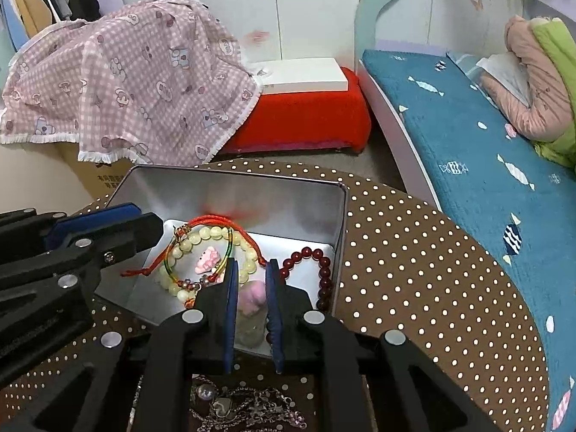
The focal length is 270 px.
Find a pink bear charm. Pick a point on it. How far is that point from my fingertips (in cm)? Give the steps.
Where the fingertips would meet: pixel (251, 273), depth ≈ 12.9 cm
Pink bear charm: pixel (207, 258), depth ≈ 18.6 cm
Forward = object depth - fingertip depth = 18.6 - 12.9 = 5.7 cm
Right of the fingertips ≈ -3.1 cm
Down from the fingertips ≈ 0.5 cm
Straight-line distance = sqrt(forward^2 + right^2 + down^2) = sqrt(5.7^2 + (-3.1)^2 + 0.5^2) = 6.5 cm
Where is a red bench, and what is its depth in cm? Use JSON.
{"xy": [301, 119], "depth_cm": 107.4}
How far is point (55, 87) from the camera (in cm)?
57.9
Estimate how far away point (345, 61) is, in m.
1.161
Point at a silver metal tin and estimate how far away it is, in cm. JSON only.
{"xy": [250, 192], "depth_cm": 16.1}
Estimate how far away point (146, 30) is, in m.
0.659
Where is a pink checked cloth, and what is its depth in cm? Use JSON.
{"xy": [130, 81], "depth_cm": 62.6}
